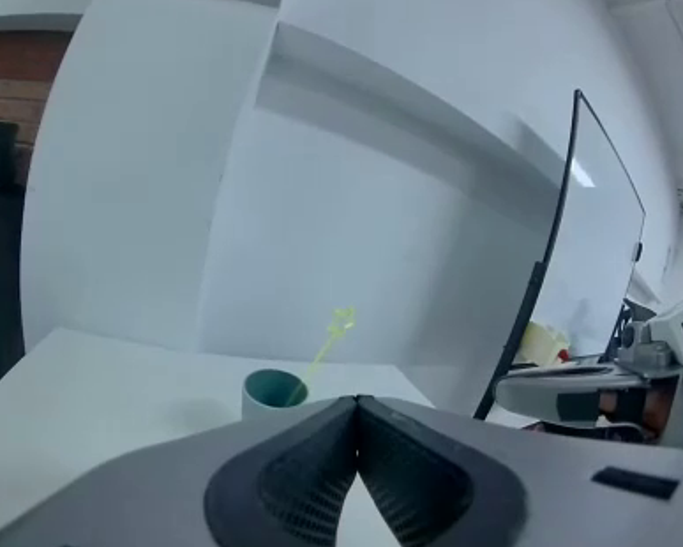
I want to know how far the spot at pixel <403, 179> is from the camera. Give it in cm. Round it. Use a full sentence.
=> Measured from the camera, the spot at pixel <403, 179> is 77 cm away.
What is the depth value of the spot at pixel <341, 279> (cm)? Round it. Use a full sentence.
=> Looking through the camera, the spot at pixel <341, 279> is about 79 cm away.
Is the camera closer to the spot at pixel <184, 295> than to the spot at pixel <570, 269>?
=> yes
Along the viewing direction, how far away is the spot at pixel <247, 436> (cm)? Round it. Use a full sentence.
=> The distance from the camera to the spot at pixel <247, 436> comes out to 7 cm.
Can you estimate how far the spot at pixel <170, 265> is from the spot at pixel <247, 436> (cm)? Round it. Use a full sentence.
=> The straight-line distance between the spot at pixel <247, 436> and the spot at pixel <170, 265> is 49 cm.
